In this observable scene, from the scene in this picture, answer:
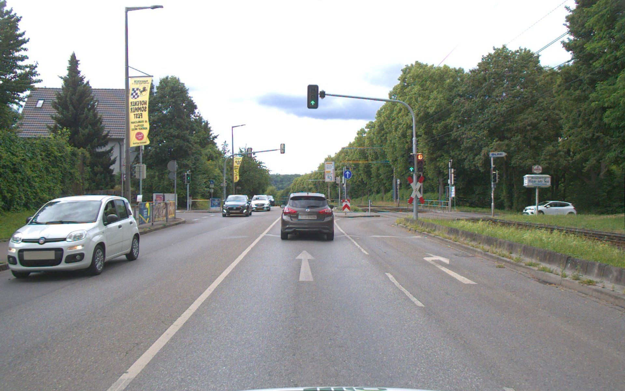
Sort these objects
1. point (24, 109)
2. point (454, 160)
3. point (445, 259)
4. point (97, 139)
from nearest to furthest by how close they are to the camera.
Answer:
point (445, 259) < point (24, 109) < point (97, 139) < point (454, 160)

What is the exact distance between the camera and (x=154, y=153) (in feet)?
155

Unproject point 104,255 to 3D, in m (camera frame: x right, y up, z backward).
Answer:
(-4.28, -1.20, -10.53)

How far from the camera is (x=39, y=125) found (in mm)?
56498

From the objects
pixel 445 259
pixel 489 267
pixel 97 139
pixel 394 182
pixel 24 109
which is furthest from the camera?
pixel 394 182

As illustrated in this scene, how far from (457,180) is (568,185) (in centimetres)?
1343

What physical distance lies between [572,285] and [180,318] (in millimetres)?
6557

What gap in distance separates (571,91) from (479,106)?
17.9 meters

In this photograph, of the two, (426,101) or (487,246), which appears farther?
(426,101)

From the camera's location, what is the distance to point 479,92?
50265mm

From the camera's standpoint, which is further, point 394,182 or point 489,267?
point 394,182

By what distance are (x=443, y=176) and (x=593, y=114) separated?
85.0ft

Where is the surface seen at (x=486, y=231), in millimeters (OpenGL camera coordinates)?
(4916, -1071, -15281)

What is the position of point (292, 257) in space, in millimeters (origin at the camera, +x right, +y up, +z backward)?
(-591, -1457, -12385)

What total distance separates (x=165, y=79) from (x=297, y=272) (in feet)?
145

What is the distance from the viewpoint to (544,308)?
7.09m

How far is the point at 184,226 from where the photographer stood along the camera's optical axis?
87.1 ft

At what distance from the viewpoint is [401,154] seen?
2493 inches

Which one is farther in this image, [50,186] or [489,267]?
[50,186]

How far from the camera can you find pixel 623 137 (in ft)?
91.4

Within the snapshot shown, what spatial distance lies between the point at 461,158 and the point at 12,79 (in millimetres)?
39729

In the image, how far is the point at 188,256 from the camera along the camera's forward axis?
1319 centimetres

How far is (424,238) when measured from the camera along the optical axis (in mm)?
18526
